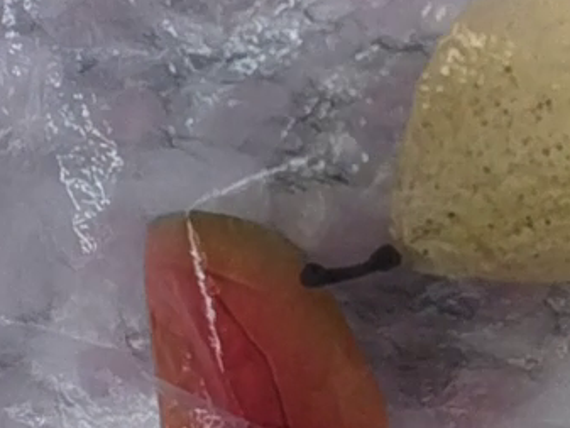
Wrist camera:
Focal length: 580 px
Input: What's the z-distance of the surface at [158, 102] from the camera?
A) 11 cm B) 18 cm
Output: B) 18 cm
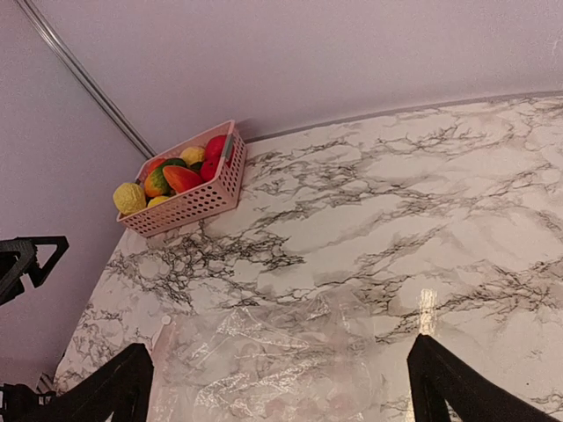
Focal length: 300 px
Input: What's the z-distance of the surface at [129, 97] from the camera?
A) 158 cm B) 76 cm
Output: B) 76 cm
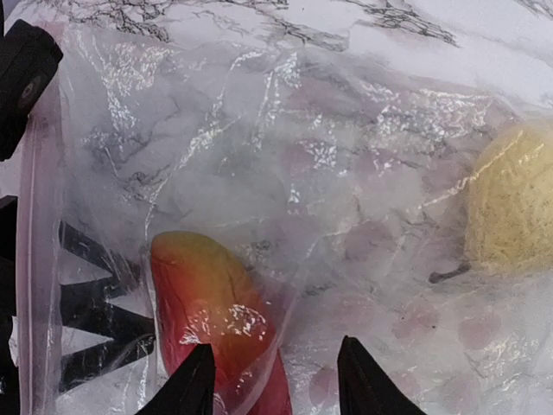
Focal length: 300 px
Input: What's the z-distance of the surface at [289, 242] from the camera?
A) 39 cm B) 15 cm C) 24 cm D) 10 cm
Output: B) 15 cm
